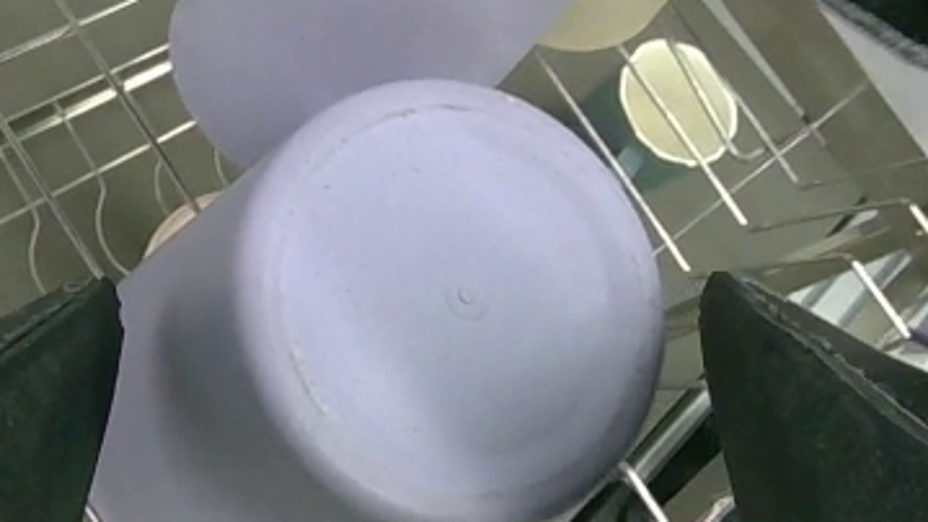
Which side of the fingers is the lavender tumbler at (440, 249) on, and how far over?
Right 0.004 m
